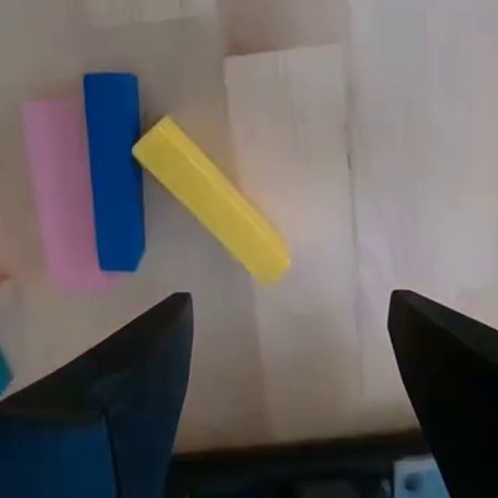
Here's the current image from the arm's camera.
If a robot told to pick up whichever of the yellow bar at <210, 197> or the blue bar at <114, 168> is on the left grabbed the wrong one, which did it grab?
the yellow bar
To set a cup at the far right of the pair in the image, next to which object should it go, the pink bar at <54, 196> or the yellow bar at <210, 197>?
the yellow bar
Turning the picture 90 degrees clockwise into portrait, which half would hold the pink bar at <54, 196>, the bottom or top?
top
